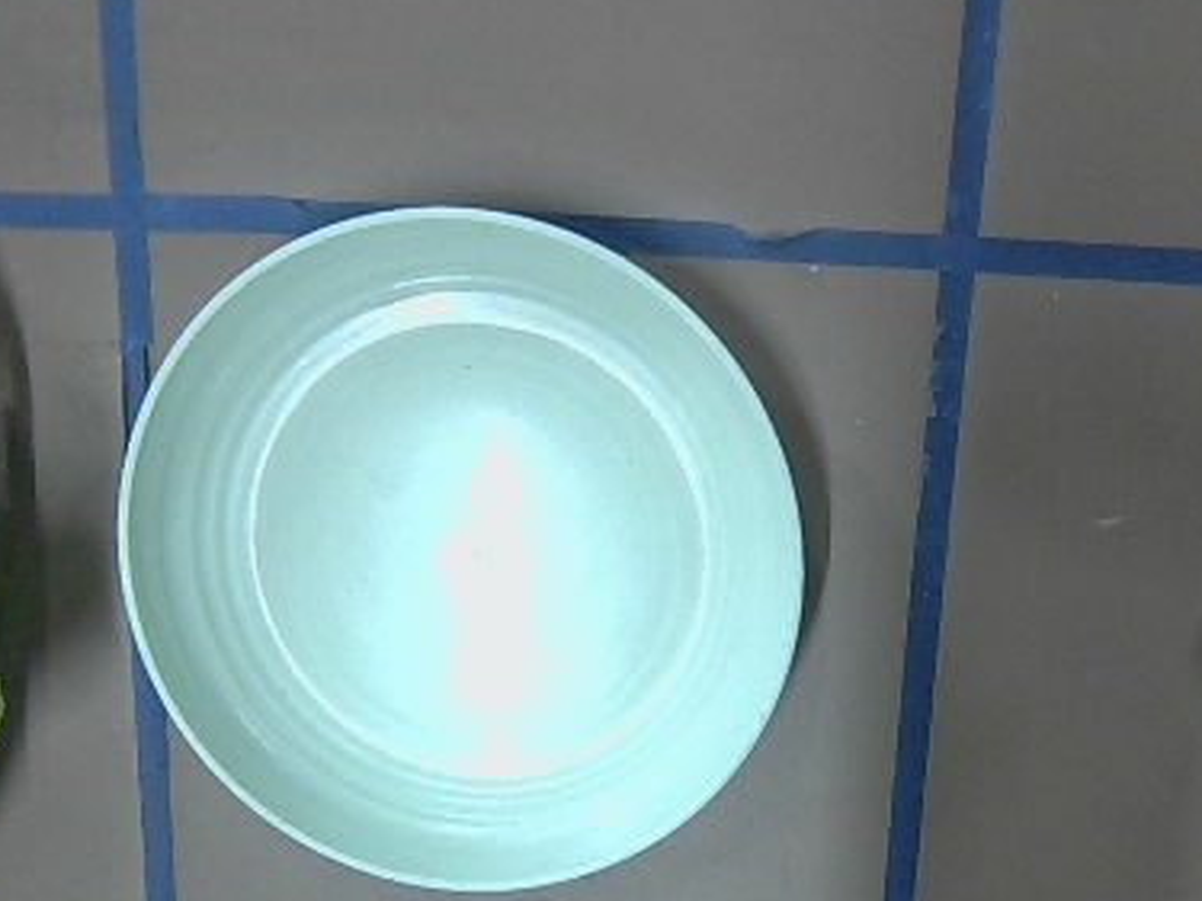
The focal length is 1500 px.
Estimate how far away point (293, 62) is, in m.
0.42
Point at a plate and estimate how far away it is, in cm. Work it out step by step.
Pixel: (459, 537)
Edges: (120, 549), (799, 549)
Size in pixels = 799 - 120 = 679 px
True size ≈ 19.4 cm
Depth = focal length * true size / size in pixels = 1500 * 19.4 / 679 = 42.9 cm
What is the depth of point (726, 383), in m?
0.41
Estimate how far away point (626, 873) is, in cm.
47.6
